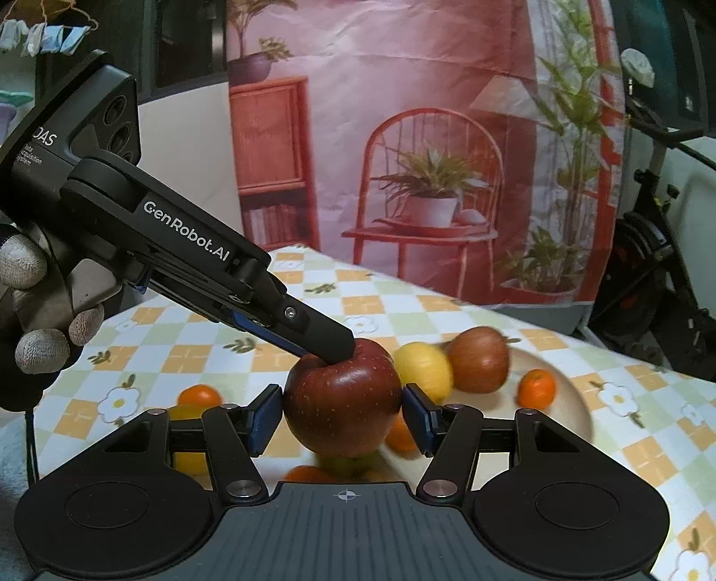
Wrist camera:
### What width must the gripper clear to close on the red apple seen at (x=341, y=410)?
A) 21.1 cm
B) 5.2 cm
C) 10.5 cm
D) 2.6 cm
B

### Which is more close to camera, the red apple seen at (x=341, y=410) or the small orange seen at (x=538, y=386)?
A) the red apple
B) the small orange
A

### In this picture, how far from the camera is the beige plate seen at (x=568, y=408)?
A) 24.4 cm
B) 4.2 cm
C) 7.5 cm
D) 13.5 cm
A

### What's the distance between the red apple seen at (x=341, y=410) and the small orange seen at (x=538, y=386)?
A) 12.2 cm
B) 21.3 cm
B

